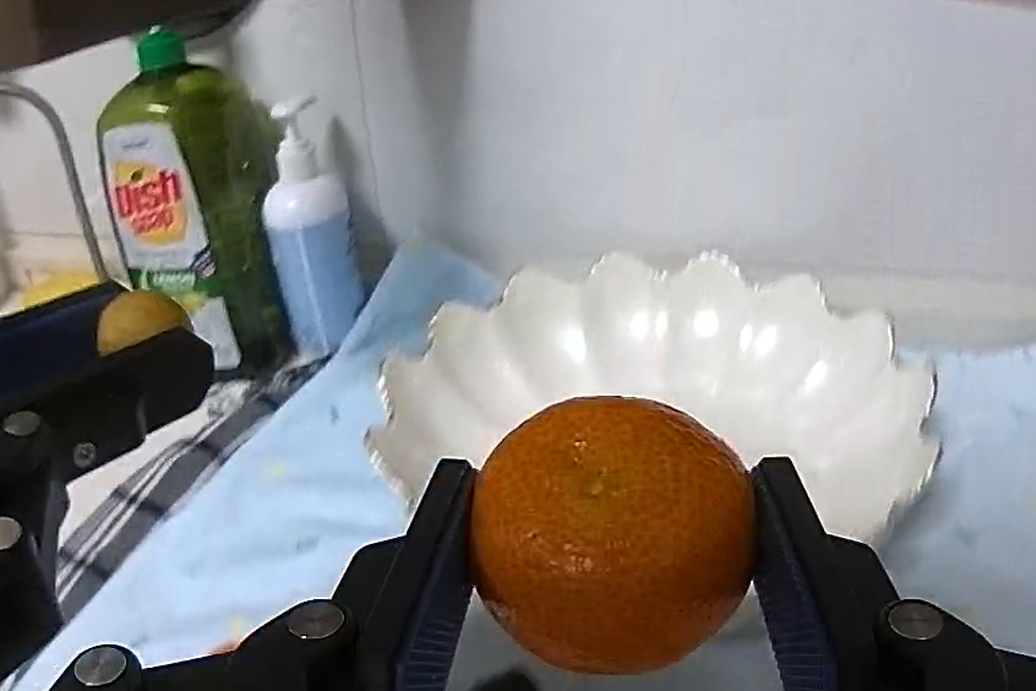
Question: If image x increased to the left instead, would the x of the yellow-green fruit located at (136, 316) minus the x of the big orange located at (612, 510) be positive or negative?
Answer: Positive

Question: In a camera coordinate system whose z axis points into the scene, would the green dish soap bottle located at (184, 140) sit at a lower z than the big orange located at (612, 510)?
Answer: No

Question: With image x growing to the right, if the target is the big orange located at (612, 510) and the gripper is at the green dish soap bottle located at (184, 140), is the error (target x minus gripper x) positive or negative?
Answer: Positive

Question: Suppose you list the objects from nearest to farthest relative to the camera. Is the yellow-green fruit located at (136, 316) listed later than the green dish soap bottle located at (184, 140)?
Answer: No

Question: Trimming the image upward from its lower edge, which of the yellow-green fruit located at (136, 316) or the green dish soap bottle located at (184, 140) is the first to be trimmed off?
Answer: The yellow-green fruit

